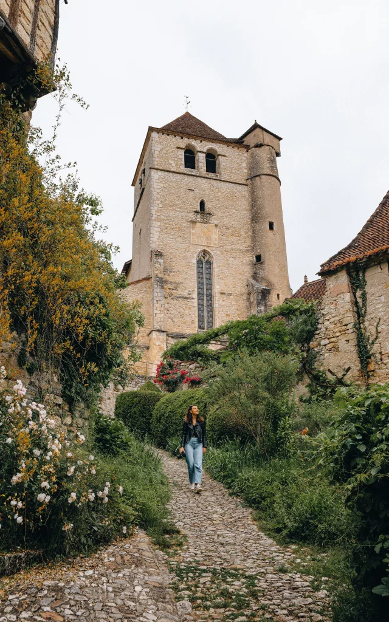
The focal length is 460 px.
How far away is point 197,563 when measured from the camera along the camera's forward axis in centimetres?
432

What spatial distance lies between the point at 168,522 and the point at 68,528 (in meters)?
1.83

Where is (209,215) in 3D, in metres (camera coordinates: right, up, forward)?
(0.87, 5.58, 27.06)

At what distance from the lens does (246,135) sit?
30000 millimetres

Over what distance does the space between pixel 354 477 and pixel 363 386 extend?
6.94 metres

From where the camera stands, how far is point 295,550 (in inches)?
184

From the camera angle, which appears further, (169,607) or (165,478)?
(165,478)

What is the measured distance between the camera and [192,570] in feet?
13.6

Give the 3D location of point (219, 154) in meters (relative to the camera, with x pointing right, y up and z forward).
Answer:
(1.54, 9.81, 28.92)

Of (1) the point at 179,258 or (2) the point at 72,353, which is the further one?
(1) the point at 179,258

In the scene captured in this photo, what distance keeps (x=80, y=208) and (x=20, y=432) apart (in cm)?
348

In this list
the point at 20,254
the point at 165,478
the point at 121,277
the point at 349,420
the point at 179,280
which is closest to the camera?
the point at 349,420

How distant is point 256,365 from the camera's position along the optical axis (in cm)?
812

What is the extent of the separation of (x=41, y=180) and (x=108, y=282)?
71.6 inches

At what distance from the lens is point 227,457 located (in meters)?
7.88

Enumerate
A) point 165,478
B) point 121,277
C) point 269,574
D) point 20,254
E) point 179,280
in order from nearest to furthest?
point 269,574 → point 20,254 → point 165,478 → point 121,277 → point 179,280

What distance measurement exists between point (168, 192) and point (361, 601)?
2542cm

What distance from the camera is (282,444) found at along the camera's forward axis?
7633 mm

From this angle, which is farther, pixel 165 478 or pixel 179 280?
pixel 179 280

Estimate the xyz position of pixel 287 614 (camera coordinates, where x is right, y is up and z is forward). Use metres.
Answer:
(0.67, -2.18, 3.32)

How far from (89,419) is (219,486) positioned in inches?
94.6

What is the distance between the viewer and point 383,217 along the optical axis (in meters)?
11.1

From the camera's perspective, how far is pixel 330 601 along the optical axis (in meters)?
3.44
